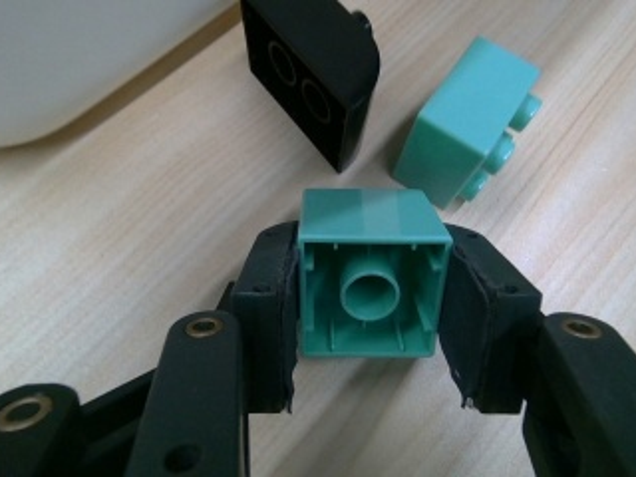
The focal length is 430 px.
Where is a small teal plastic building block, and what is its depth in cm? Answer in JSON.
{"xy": [374, 239], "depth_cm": 8.1}
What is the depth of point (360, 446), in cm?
10.5
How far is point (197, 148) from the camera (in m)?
0.130
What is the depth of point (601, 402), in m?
0.050
